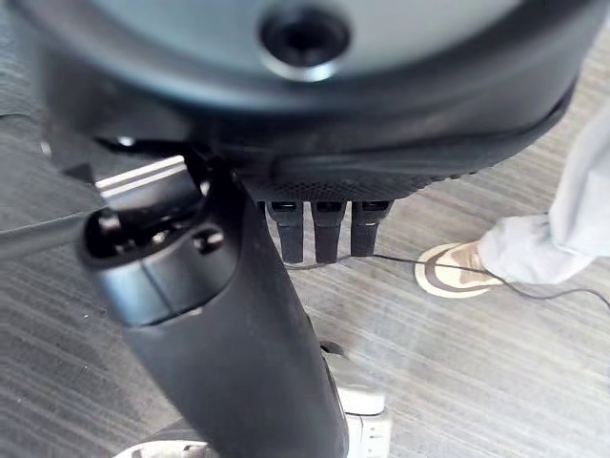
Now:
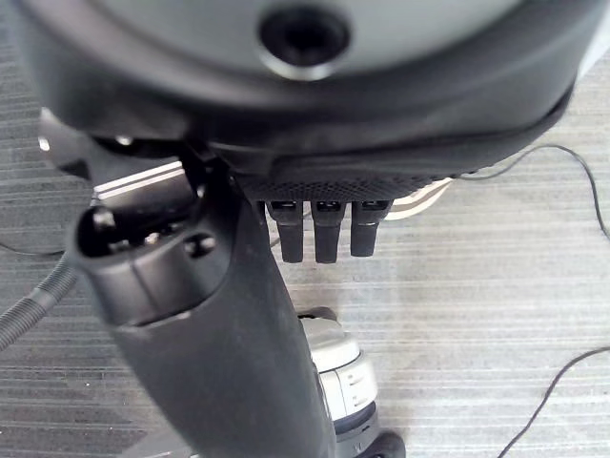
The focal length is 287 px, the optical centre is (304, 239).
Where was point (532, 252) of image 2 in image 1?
[548, 375]
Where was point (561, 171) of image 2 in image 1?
[597, 310]
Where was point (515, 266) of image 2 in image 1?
[528, 382]
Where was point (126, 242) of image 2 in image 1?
on the gripper
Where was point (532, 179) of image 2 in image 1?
[569, 307]
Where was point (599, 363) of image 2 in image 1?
out of view
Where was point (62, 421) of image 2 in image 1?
[26, 353]
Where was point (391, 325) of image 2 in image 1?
[391, 392]
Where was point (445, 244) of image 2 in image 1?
[471, 334]
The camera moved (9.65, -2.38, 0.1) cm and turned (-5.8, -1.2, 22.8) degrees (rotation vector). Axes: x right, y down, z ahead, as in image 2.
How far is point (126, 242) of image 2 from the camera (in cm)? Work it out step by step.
Same point in image 1: it moves with the camera, so can't triangulate
Estimated depth ≈ 5.5 cm
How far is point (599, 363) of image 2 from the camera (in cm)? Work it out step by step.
Same point in image 1: out of view, so can't triangulate
Estimated depth ≈ 53.3 cm
